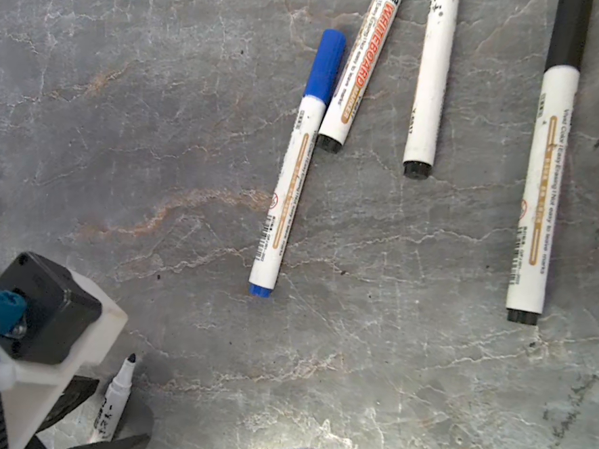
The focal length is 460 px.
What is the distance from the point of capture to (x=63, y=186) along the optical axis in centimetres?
33.9

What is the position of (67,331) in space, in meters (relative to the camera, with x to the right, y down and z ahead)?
(-0.093, 0.040, 0.178)

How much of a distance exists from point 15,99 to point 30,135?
1.49 inches

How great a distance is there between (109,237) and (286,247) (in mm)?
136

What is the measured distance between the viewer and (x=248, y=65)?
0.284 meters

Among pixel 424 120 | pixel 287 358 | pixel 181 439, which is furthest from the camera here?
pixel 181 439

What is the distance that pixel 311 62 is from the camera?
265 mm

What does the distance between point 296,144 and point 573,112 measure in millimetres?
128

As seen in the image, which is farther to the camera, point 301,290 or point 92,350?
point 301,290

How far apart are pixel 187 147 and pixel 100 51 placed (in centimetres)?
11.3

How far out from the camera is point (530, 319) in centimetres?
18.8

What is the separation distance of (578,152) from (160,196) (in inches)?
9.12

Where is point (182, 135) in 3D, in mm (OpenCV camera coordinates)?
(-74, -51, 297)

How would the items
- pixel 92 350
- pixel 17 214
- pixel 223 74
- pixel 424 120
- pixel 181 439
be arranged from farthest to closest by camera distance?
pixel 17 214 > pixel 223 74 > pixel 181 439 > pixel 424 120 > pixel 92 350

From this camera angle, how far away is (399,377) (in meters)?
0.215

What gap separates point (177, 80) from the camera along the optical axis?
1.006ft

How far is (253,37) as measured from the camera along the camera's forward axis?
285 mm

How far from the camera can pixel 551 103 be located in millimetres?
197

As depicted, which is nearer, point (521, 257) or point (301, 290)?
point (521, 257)

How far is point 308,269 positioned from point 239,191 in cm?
6.3

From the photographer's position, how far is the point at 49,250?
0.336m

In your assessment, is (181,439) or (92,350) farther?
(181,439)

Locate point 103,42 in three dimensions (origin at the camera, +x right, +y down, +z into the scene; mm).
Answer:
(-140, -120, 343)
